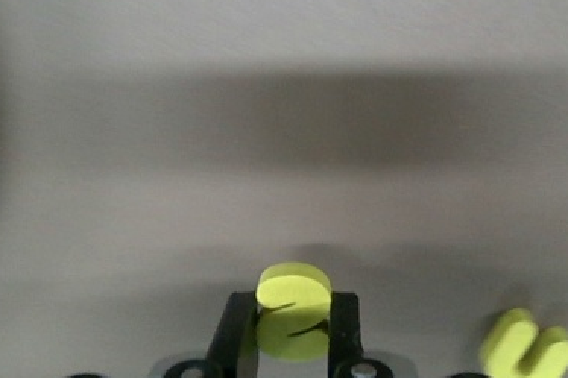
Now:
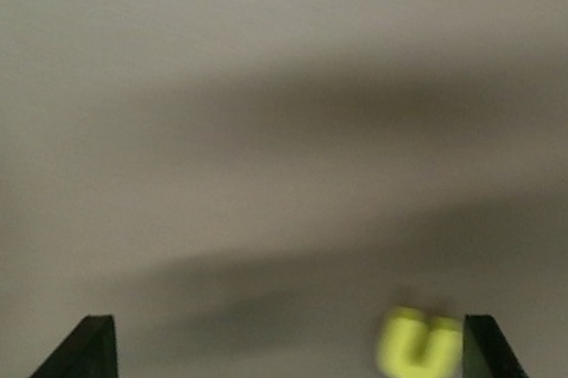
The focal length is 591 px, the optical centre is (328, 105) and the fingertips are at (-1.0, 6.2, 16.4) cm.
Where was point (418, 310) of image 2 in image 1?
[532, 313]
